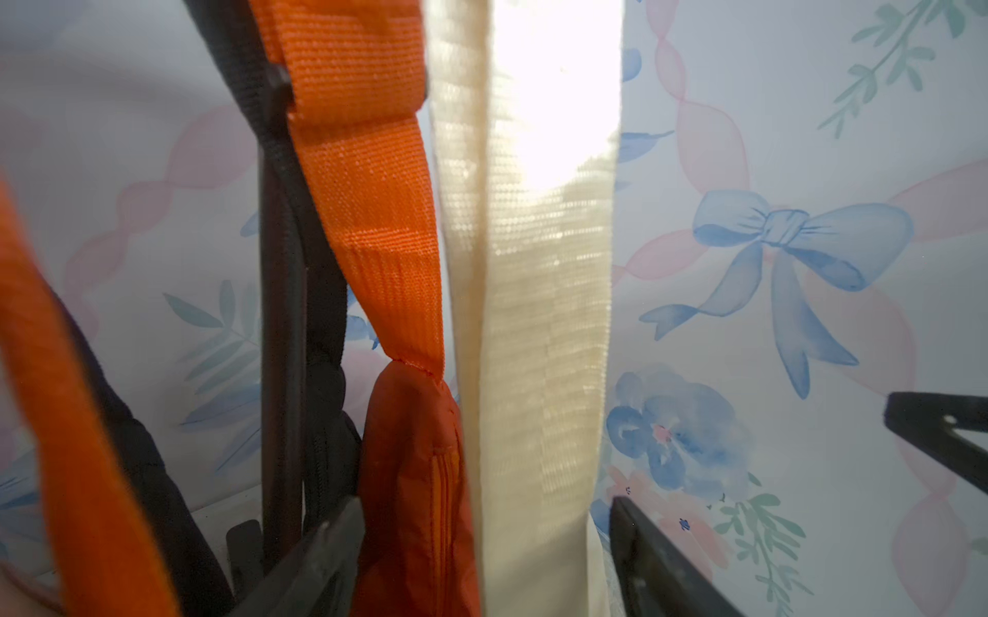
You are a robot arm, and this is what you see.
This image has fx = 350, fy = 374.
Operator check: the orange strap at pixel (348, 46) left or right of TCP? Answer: Left
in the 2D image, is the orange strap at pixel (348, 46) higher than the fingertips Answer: Yes
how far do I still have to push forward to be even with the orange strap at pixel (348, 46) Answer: 0.033 meters
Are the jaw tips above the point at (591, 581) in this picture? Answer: Yes
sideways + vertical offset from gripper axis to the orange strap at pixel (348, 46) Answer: Left by 0.032 meters and up by 0.104 meters
